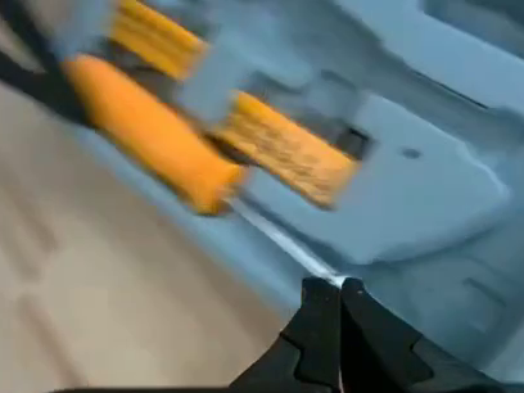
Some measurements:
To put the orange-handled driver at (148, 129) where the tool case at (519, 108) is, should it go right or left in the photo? right
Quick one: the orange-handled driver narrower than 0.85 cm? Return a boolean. false
